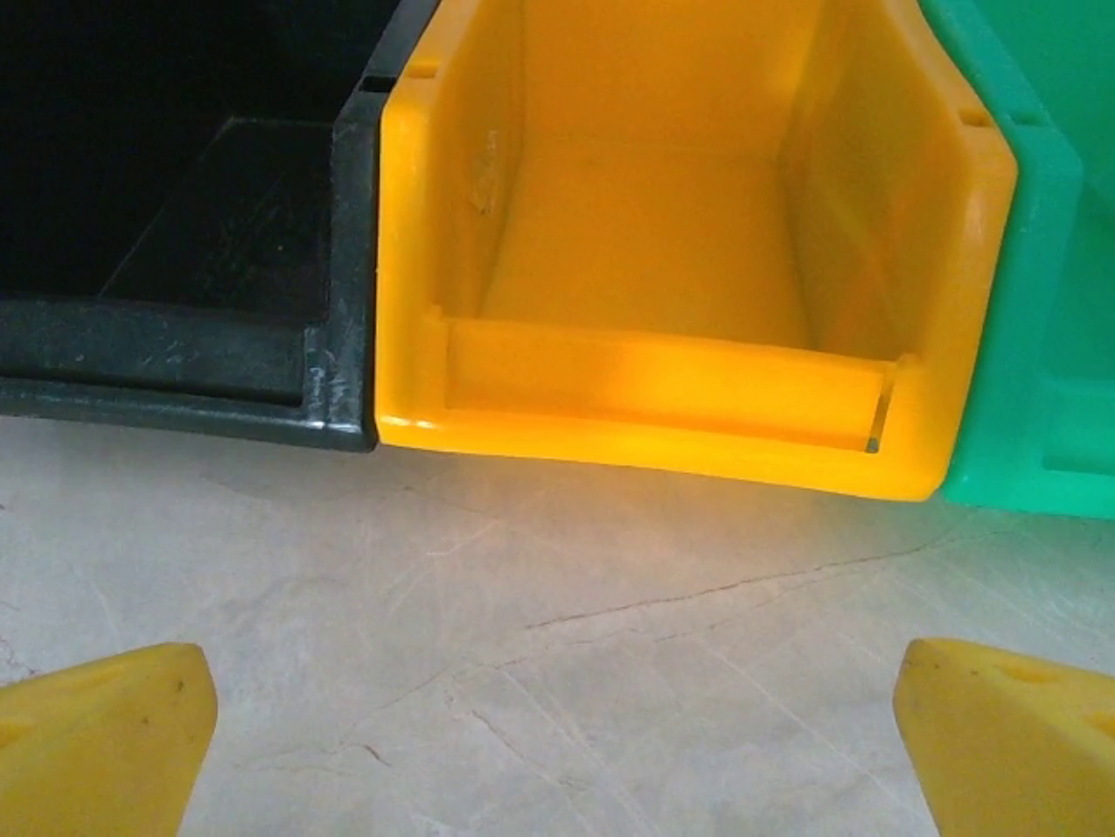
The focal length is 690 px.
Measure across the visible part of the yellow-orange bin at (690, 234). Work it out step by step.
Actual size ~ 11.9 cm
Edge pixels: (379, 193), (994, 259)
Size in pixels = sqrt((994 - 379)**2 + (259 - 193)**2) = 619 px
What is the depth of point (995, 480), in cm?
13.9
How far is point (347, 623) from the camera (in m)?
0.153
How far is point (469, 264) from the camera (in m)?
0.181
